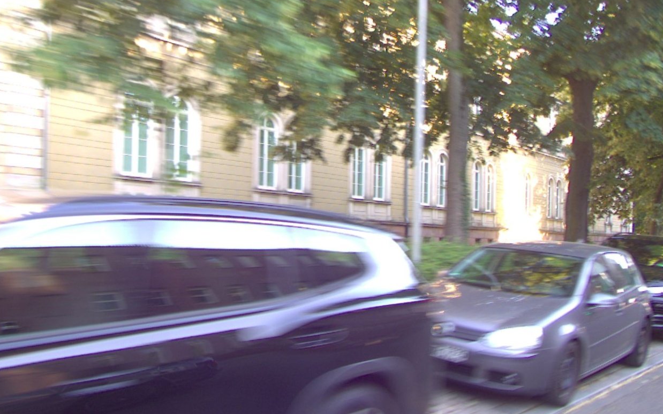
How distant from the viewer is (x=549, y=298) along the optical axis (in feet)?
17.7

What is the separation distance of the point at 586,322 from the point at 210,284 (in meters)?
3.73

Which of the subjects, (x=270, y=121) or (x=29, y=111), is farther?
(x=29, y=111)

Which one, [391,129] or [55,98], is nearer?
[55,98]

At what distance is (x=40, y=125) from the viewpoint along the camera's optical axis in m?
15.4

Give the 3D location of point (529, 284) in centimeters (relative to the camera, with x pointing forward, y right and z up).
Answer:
(593, 209, -81)

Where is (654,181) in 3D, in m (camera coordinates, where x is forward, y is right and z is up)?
(26.69, 14.82, 1.11)

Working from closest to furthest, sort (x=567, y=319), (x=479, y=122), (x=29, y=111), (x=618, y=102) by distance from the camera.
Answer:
(x=567, y=319), (x=479, y=122), (x=29, y=111), (x=618, y=102)

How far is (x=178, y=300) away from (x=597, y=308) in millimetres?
4194

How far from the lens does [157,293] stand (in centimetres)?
341

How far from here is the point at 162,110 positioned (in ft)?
18.0

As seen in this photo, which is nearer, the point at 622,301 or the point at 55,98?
the point at 55,98

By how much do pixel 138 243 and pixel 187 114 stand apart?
3496mm

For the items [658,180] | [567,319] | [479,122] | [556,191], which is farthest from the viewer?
[556,191]

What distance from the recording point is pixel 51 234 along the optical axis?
195 centimetres

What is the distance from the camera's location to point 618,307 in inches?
238

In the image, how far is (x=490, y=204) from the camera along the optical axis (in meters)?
39.0

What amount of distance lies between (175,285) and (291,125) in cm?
906

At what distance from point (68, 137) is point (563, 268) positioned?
15.1 meters

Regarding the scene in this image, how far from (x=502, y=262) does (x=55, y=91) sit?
5612mm

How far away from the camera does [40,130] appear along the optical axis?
50.6ft

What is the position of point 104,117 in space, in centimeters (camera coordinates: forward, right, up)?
(686, -303, 115)

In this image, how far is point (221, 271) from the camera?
10.9 feet
